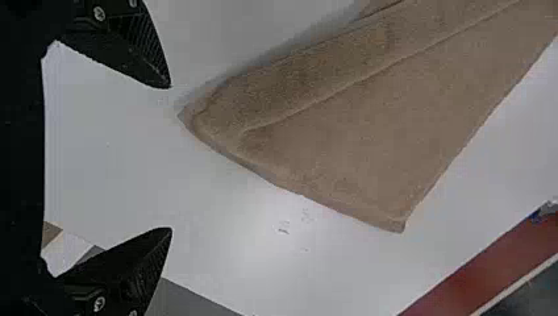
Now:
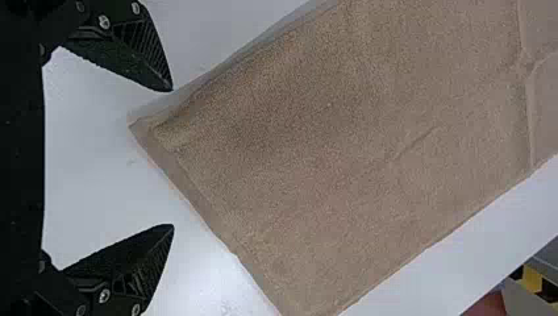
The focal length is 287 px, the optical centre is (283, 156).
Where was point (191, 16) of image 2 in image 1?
out of view
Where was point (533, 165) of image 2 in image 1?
out of view
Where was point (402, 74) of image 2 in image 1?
out of view
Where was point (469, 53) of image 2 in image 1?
out of view
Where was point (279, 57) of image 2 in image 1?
out of view
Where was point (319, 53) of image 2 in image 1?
out of view
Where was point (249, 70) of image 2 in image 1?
out of view
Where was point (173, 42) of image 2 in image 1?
out of view
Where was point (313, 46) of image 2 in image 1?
out of view
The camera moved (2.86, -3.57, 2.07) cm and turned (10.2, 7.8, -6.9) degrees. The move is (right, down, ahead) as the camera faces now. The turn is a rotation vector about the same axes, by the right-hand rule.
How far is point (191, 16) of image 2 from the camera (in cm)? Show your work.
Match in image 1: out of view, so can't triangulate
Depth by eye ~ 21.4 cm
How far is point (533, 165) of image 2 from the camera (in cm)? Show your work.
Match in image 1: out of view, so can't triangulate
Depth by eye ~ 39.3 cm
